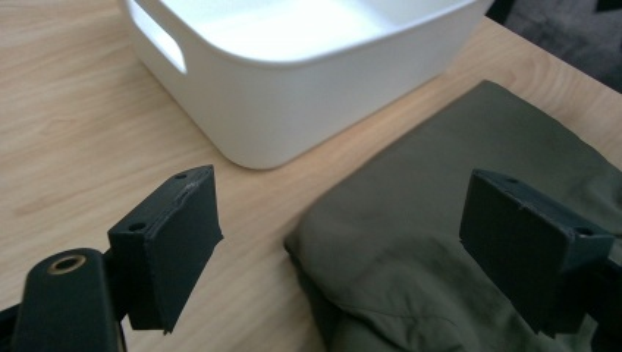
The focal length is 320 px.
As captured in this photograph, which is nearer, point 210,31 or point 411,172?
point 411,172

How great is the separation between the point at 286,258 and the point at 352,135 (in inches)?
4.53

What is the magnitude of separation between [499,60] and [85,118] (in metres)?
0.408

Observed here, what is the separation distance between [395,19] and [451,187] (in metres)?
0.229

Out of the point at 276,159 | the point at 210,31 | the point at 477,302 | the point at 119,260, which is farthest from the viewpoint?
the point at 210,31

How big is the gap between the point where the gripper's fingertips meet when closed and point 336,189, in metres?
0.087

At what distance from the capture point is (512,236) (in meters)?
0.078

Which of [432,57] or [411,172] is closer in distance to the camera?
[411,172]

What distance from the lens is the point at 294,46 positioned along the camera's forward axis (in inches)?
12.16

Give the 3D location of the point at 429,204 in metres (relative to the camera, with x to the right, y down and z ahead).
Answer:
(0.076, 0.018, 0.205)

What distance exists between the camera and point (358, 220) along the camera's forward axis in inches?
7.15

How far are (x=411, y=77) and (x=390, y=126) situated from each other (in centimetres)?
4.3

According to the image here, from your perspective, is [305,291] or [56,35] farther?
[56,35]

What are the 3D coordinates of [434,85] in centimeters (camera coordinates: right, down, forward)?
(12.1, -8.8, 31.0)

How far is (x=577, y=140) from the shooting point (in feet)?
0.840

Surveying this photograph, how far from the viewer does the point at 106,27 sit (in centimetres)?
28.9

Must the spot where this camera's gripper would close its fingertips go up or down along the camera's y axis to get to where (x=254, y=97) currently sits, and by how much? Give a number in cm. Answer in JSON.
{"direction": "up", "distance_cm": 4.7}

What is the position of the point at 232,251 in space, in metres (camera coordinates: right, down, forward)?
(-0.046, 0.044, 0.185)

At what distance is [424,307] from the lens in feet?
0.492

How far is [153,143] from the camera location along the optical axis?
222 millimetres

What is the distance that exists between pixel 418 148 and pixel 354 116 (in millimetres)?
53

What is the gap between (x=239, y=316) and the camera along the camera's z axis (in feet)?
0.543

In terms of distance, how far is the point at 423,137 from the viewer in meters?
0.240

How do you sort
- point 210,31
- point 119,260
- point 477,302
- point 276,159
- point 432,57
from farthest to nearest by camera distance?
point 210,31
point 432,57
point 276,159
point 477,302
point 119,260

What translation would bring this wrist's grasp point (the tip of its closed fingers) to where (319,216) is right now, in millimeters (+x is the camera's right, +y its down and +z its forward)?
(-5, 15, 65)

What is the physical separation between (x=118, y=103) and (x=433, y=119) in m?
0.243

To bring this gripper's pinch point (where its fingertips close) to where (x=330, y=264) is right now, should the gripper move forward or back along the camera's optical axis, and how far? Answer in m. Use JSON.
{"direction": "forward", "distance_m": 0.045}
